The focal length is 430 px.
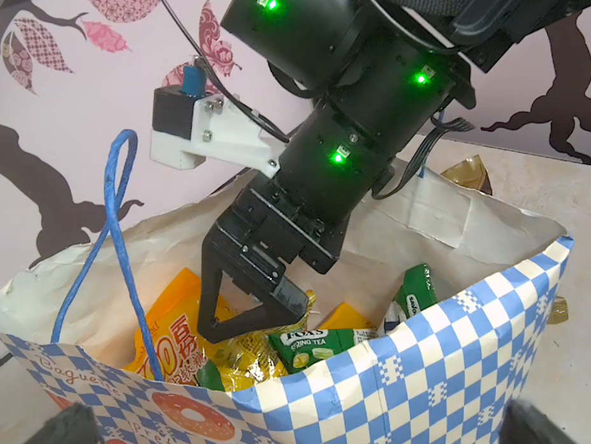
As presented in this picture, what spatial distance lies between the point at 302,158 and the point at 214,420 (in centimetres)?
13.2

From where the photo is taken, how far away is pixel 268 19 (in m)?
0.199

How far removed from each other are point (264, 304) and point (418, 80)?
0.456ft

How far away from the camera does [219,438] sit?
19.7 cm

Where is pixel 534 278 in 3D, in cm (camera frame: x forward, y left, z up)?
(22.4, -12.3, -2.6)

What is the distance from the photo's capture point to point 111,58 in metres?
0.647

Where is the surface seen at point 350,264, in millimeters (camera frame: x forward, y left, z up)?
(410, -53, -36)

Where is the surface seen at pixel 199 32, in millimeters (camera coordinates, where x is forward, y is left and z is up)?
(756, 175, 325)

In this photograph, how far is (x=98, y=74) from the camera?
25.15 inches

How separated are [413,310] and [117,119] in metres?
0.557

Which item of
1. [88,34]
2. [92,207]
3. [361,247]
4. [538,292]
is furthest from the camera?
[92,207]

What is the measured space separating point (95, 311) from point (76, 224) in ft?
1.361

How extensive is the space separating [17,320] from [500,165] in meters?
0.691

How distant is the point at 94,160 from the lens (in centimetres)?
67.2

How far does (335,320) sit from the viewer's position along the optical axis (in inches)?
17.36

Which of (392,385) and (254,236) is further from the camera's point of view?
(254,236)

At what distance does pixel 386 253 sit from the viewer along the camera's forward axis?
1.203 feet

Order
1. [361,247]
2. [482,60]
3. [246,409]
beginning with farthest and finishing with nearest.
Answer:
[361,247]
[482,60]
[246,409]

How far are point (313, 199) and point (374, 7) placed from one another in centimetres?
10.0

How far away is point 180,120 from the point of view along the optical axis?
0.265 metres

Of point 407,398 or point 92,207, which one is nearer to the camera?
point 407,398

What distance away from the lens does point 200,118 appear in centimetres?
26.3
